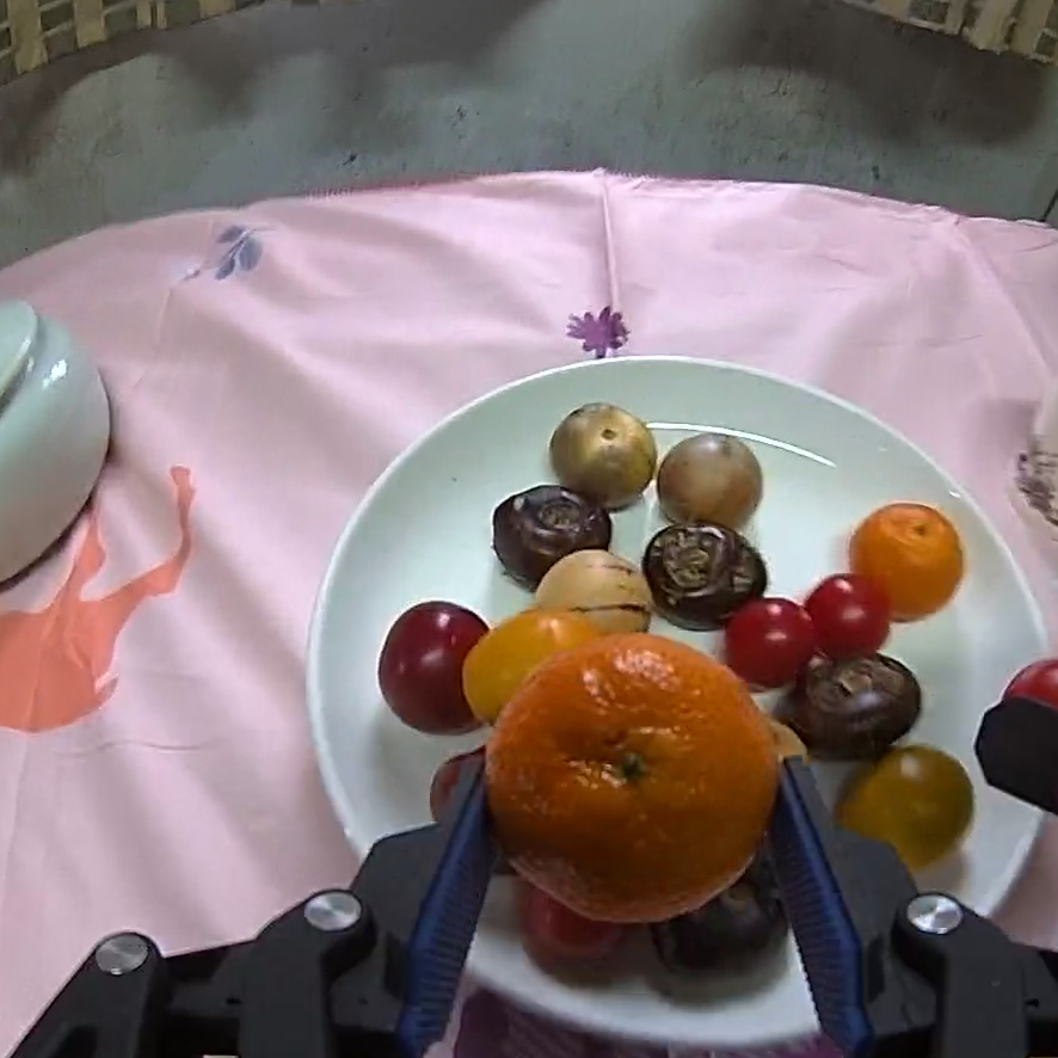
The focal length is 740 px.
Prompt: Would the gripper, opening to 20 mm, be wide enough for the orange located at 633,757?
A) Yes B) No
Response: B

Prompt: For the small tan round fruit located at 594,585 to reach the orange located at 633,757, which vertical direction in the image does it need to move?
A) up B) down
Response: B

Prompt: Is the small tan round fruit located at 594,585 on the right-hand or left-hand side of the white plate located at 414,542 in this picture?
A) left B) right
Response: B

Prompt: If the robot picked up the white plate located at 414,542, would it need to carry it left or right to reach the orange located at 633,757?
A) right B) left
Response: A

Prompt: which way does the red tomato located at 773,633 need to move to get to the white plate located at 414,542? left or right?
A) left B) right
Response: A

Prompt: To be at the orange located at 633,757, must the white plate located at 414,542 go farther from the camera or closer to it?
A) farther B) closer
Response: B

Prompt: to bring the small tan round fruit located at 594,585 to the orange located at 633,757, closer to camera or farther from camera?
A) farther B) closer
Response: B

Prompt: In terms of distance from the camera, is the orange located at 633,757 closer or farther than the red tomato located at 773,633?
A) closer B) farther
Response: A

